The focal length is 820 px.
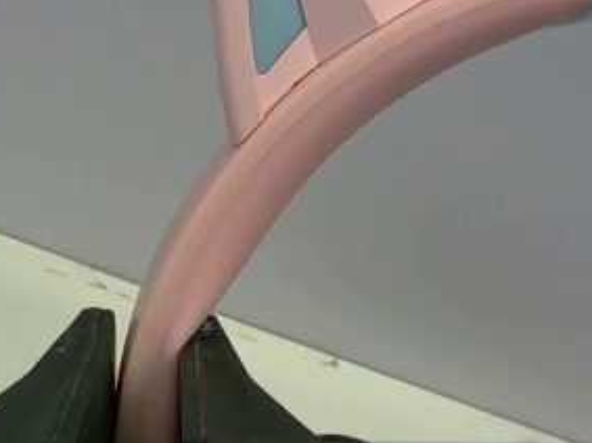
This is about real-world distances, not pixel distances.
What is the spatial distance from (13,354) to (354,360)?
0.32 metres

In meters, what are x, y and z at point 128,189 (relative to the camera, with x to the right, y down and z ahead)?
(-0.137, -0.026, 0.659)

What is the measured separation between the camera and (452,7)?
0.12 meters

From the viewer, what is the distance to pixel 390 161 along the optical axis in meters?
0.62

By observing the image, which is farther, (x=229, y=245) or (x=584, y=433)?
(x=584, y=433)

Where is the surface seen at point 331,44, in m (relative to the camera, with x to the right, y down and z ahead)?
(0.005, -0.026, 0.121)

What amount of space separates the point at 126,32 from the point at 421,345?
1.291 ft

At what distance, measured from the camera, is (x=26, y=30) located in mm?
563

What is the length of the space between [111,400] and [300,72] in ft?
0.19

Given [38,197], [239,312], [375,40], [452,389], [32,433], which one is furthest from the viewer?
[452,389]

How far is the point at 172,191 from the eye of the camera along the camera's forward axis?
2.157ft

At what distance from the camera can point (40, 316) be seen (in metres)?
0.67

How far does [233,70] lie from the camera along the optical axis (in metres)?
0.12

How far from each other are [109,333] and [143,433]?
0.056ft

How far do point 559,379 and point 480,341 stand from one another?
8.9 centimetres

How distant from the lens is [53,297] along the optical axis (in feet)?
2.27

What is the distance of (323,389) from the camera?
754 millimetres

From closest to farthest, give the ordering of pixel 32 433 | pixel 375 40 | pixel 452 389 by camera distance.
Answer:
pixel 32 433, pixel 375 40, pixel 452 389

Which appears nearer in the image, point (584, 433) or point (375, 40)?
point (375, 40)

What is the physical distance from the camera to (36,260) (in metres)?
0.71

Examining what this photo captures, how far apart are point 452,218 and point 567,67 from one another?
5.82 inches

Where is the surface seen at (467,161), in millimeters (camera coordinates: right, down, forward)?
(122, -43, 614)
